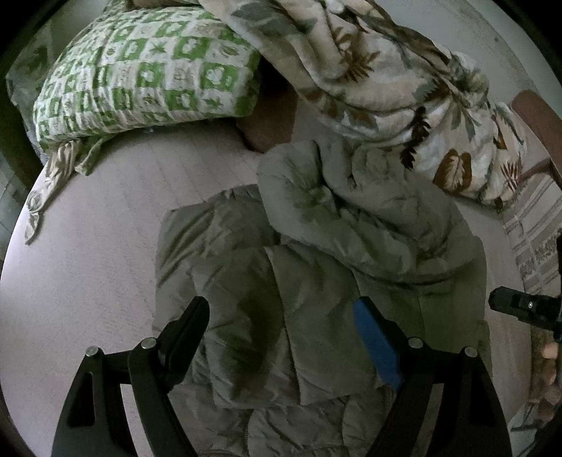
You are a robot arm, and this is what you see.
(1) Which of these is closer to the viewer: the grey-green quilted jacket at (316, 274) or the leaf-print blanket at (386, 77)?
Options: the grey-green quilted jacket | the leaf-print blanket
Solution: the grey-green quilted jacket
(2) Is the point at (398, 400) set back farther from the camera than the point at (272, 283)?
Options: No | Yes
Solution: No
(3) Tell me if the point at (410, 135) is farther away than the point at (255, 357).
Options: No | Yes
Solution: Yes
